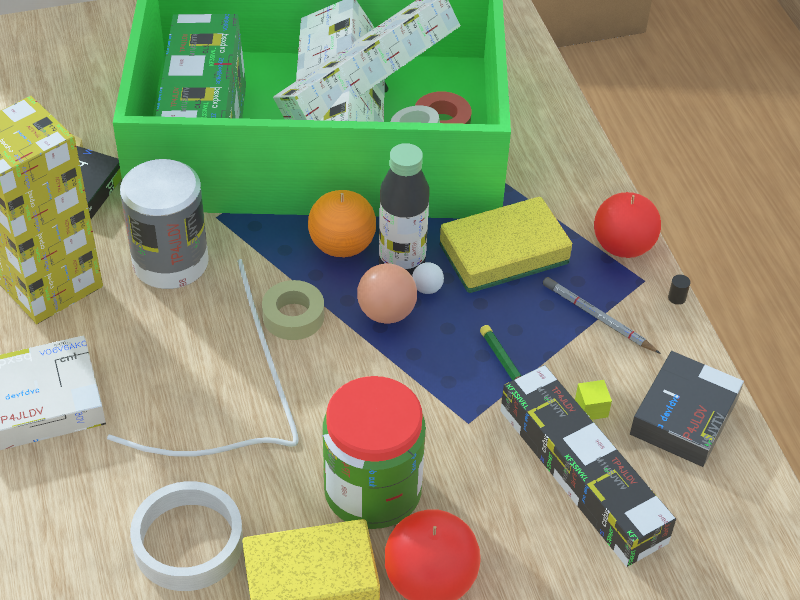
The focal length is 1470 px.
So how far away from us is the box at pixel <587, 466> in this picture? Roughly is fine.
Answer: 1.2 m
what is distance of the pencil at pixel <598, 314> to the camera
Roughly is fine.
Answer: 1.4 m
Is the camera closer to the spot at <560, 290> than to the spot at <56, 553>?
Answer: no
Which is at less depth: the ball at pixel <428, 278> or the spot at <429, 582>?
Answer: the spot at <429, 582>
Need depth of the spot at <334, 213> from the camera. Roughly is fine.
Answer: 1.4 m
